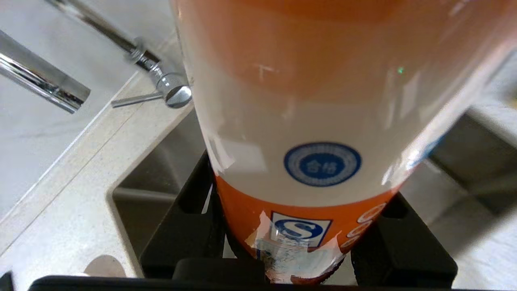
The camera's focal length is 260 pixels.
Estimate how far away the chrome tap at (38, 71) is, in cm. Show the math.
Real size ≈ 2.4 cm
Edges: (27, 89), (45, 61)
Size in pixels = sqrt((45 - 27)^2 + (89 - 61)^2) = 33 px
Distance = focal length * real size / size in pixels = 260 * 2.4 / 33 = 18.9 cm
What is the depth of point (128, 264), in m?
0.435
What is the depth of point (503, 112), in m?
0.300
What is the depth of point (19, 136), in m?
0.435
